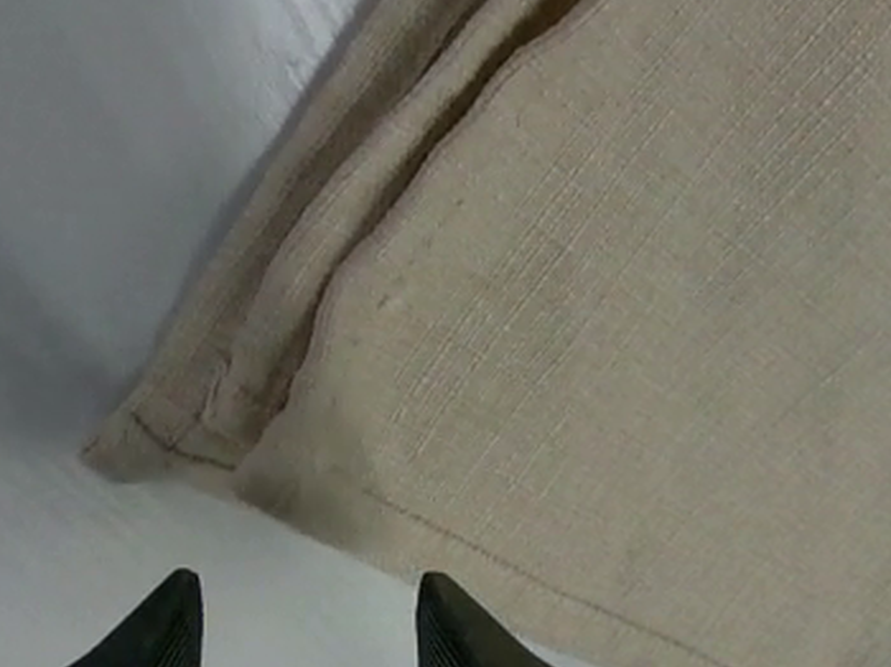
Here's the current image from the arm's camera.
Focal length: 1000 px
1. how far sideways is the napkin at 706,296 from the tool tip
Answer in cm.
Estimate: 6.4 cm to the right.
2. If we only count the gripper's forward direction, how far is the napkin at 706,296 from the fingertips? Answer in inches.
About 1.6 in.
